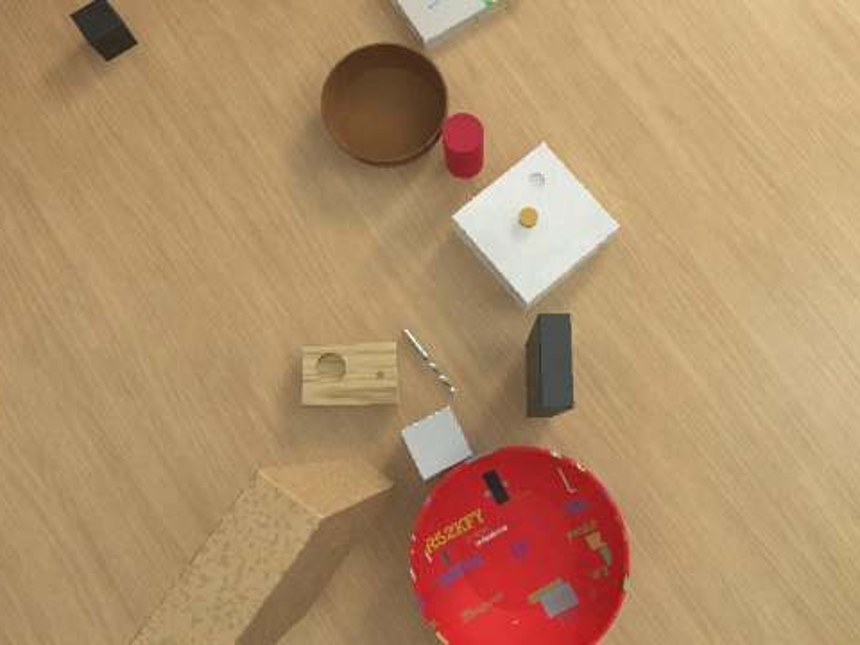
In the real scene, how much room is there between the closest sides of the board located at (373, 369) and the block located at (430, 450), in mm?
18 millimetres

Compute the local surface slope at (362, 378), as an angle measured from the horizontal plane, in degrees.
0°

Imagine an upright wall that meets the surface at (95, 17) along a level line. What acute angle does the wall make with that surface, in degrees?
90°

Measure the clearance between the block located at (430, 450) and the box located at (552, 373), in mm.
44 millimetres

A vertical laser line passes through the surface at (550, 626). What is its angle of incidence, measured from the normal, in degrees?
37°

